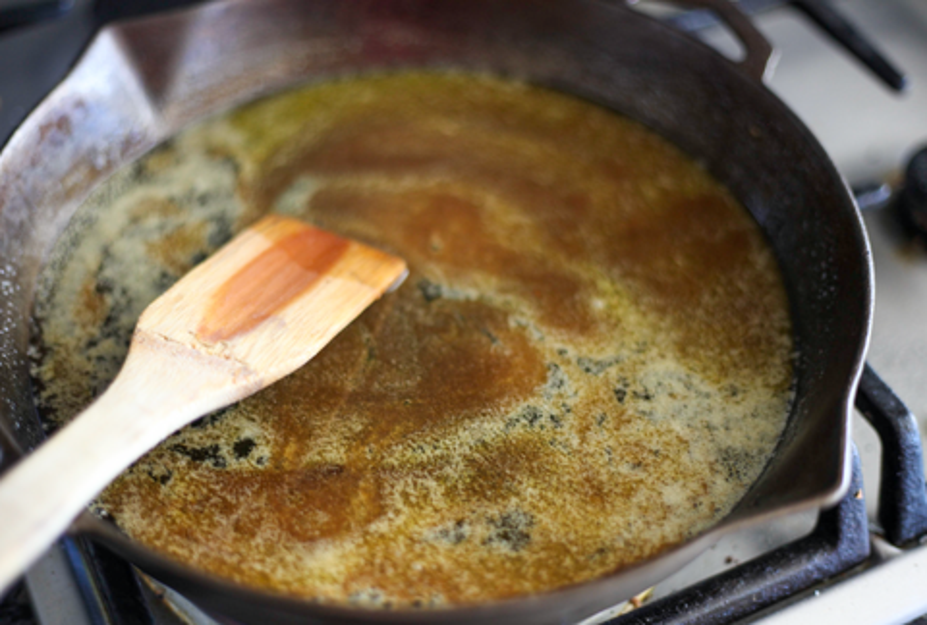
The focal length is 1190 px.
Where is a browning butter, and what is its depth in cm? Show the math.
Pixel: (458, 369)
Opposite edges: (41, 334), (788, 352)
Span in pixels = sqrt((788 - 41)^2 + (352 - 334)^2) = 747 px
Real span: about 24.5 cm
Distance = focal length * real span / span in pixels = 1190 * 24.5 / 747 = 39.0 cm
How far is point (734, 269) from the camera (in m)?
0.417
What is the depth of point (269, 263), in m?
0.387
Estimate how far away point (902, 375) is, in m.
0.409
